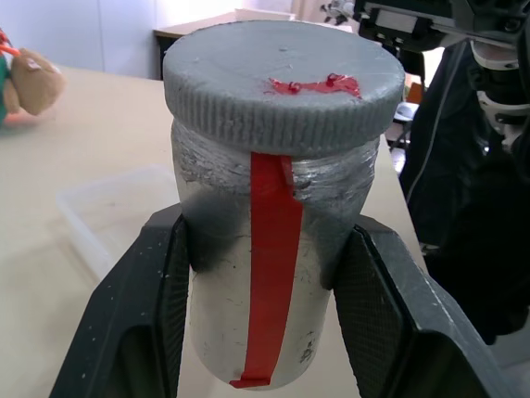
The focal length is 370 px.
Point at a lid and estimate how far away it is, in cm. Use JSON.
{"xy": [224, 70], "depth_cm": 6.8}
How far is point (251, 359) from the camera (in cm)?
9.4
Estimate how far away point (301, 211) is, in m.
0.067
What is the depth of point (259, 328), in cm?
8.7
